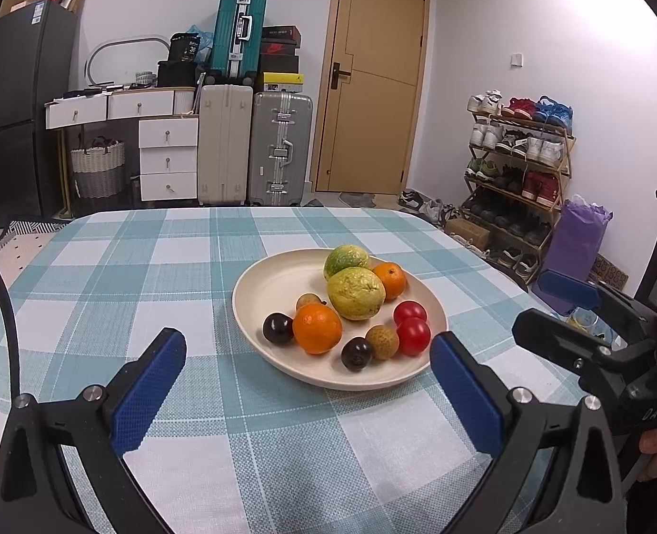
the spot at (180, 393) distance from lens - 17.5 cm.
depth diff the spot at (264, 104) - the spot at (544, 285) - 122.3 cm.
spatial distance the spot at (180, 393) to the spot at (185, 202) - 163.7 cm.
